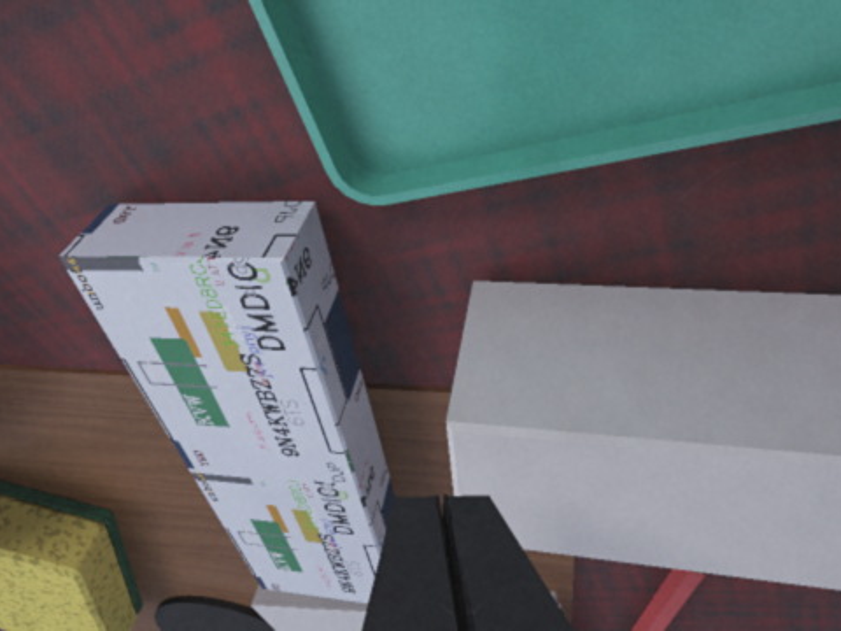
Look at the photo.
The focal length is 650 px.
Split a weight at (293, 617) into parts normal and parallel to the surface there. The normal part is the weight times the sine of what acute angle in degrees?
89
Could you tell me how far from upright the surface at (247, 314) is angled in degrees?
90
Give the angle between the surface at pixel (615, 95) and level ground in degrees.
0
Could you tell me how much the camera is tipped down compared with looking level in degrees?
46
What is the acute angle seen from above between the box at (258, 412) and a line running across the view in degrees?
83
